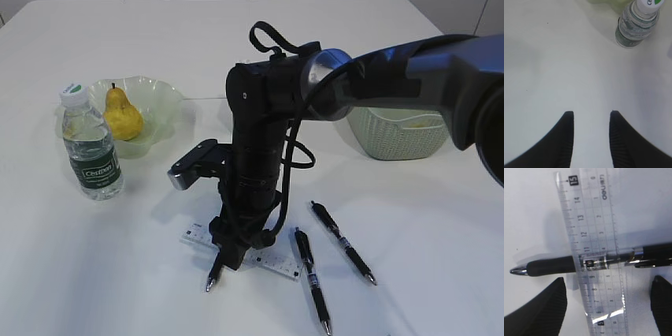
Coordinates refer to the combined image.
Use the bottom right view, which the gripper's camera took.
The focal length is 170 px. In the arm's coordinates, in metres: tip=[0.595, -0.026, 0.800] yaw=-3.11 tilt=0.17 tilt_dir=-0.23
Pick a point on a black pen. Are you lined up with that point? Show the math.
Black pen: at (644, 256)
Spot straight below the gripper: (608, 281)
Error right in the image ≈ 0.023 m
Error up in the image ≈ 0.023 m
Image right, in the arm's axes = (cos(yaw), sin(yaw)) = (cos(-3.11), sin(-3.11)) = (-1.000, -0.032)
Image up, in the arm's axes = (-sin(yaw), cos(yaw)) = (0.032, -1.000)
Move = error right × image right + error up × image up = 0.023 × (-1.000, -0.032) + 0.023 × (0.032, -1.000) = (-0.022, -0.024) m
New position = tip + move = (0.595, -0.026) + (-0.022, -0.024) = (0.573, -0.050) m
Distance to move = √((-0.022)² + (-0.024)²) = 0.033 m
Lined up (within 0.02 m)? 0.033 ≥ 0.02, so no
